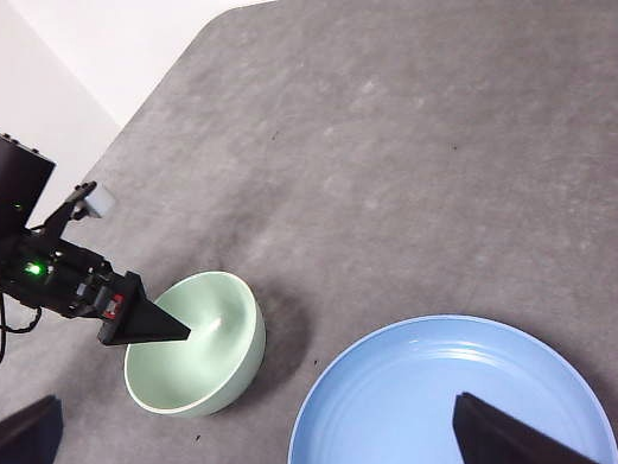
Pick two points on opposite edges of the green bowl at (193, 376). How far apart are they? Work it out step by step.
Physical size ≈ 13.3 cm
Edges: (160, 413), (240, 278)
Apparent size = √((240 − 160)² + (413 − 278)²) = 157 px
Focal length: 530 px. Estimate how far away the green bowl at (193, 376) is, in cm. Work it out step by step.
Depth = focal length × physical size / apparent size = 530 × 13.3 / 157 = 44.9 cm
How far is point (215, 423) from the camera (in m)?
0.46
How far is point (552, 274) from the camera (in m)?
0.39
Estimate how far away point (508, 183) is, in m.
0.45
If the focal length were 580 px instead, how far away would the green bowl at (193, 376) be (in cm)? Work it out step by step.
Depth = focal length × physical size / apparent size = 580 × 13.3 / 157 = 49.1 cm
